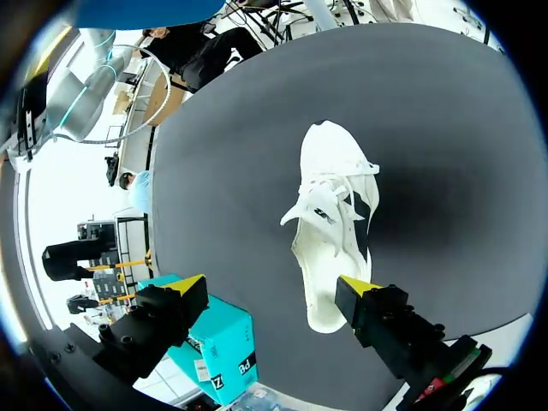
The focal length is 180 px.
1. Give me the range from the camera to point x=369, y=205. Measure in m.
0.220 m
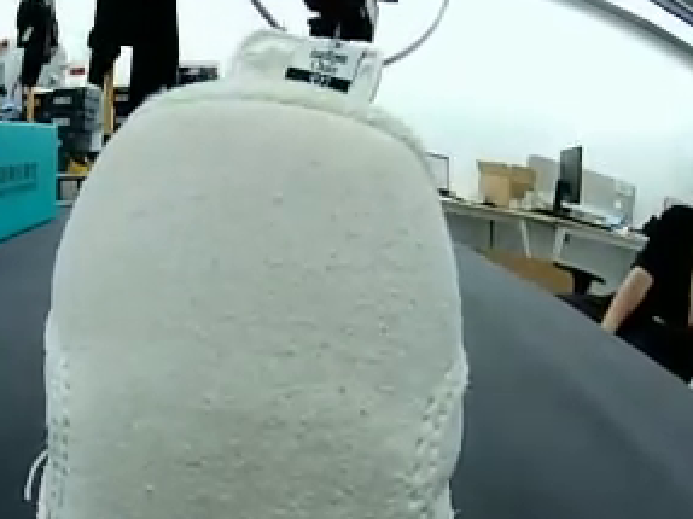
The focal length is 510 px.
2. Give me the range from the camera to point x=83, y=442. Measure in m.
0.054 m
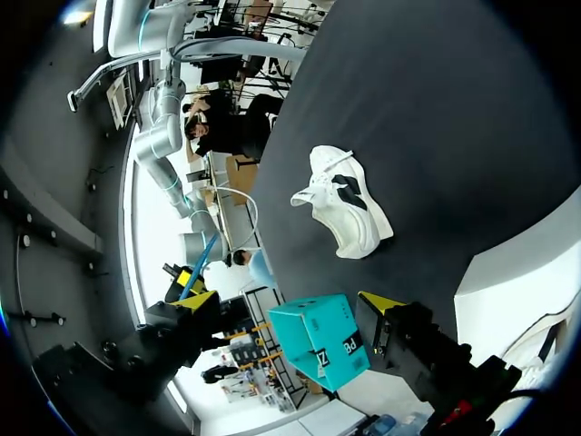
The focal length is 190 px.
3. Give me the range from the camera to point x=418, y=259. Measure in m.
0.305 m
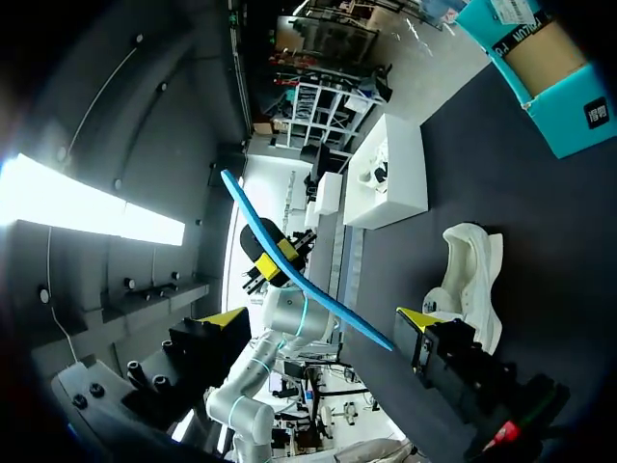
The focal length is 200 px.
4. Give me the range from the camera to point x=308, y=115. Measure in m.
3.449 m
